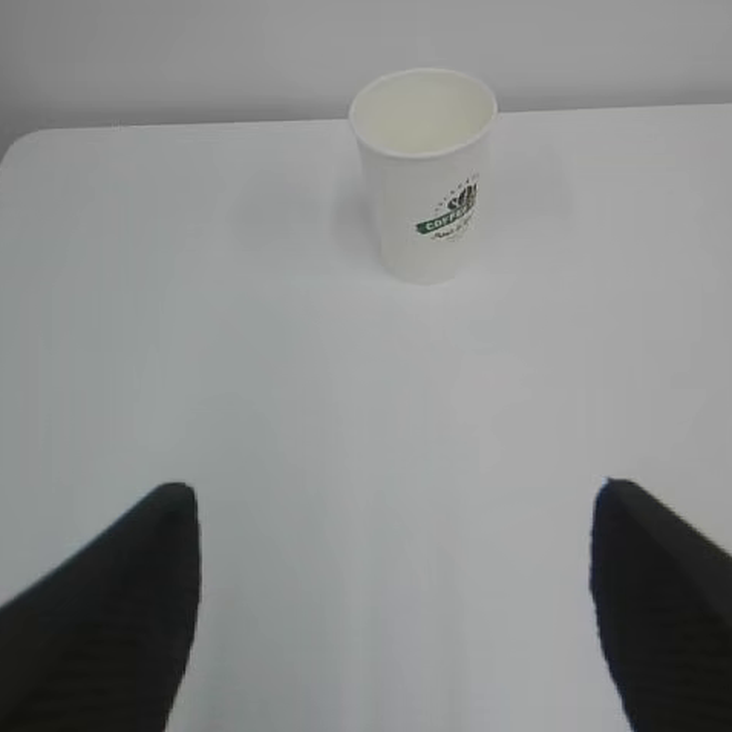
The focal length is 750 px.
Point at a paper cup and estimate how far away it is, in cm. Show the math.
Location: (420, 120)
Endpoints: (413, 69), (459, 269)
Span in the image = sqrt((459 - 413)^2 + (269 - 69)^2) = 205 px
Physical span: about 13.0 cm
Depth = focal length * physical span / span in the image = 750 * 13.0 / 205 = 47.6 cm
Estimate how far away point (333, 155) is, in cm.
60.7
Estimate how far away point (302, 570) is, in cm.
38.3
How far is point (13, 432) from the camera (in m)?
0.445
